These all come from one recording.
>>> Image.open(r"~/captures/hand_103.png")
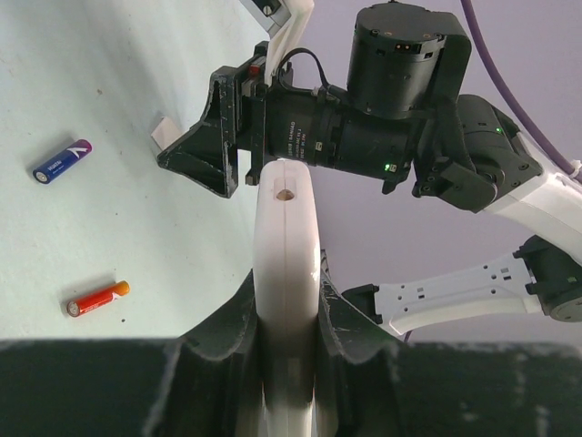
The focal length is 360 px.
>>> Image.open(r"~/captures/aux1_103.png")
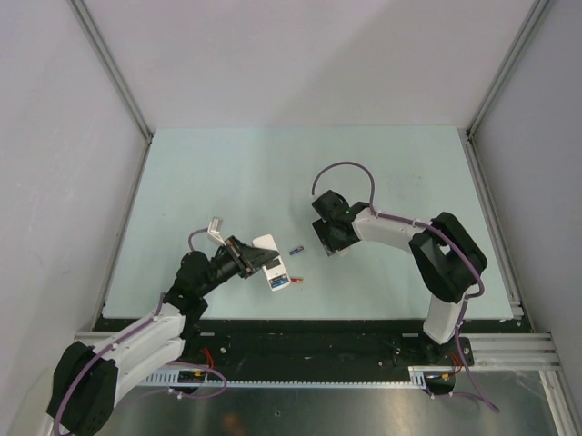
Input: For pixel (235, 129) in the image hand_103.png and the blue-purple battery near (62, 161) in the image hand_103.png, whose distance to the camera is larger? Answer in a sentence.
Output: Of pixel (235, 129) in the image hand_103.png and the blue-purple battery near (62, 161) in the image hand_103.png, the more distant from the viewpoint is pixel (235, 129) in the image hand_103.png.
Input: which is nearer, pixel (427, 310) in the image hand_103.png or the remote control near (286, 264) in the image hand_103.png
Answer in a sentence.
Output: Measured from the camera, the closer of pixel (427, 310) in the image hand_103.png and the remote control near (286, 264) in the image hand_103.png is the remote control near (286, 264) in the image hand_103.png.
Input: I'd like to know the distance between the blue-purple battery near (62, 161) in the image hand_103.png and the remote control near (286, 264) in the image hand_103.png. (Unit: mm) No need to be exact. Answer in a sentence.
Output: Taking depth into account, the blue-purple battery near (62, 161) in the image hand_103.png and the remote control near (286, 264) in the image hand_103.png are 195 mm apart.
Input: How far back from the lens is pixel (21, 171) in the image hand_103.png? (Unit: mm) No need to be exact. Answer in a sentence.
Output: From where the picture was taken, pixel (21, 171) in the image hand_103.png is about 198 mm away.
